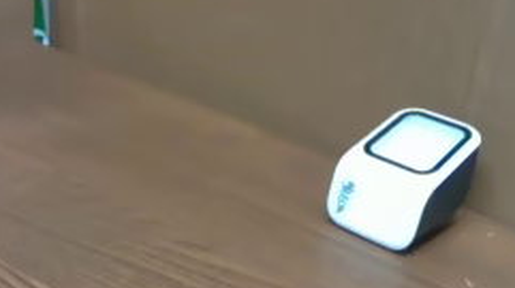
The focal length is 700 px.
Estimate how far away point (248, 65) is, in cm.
82.2
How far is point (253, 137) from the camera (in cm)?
77.7
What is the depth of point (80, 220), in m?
0.54
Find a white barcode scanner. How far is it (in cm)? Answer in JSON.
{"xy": [402, 173], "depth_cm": 56.8}
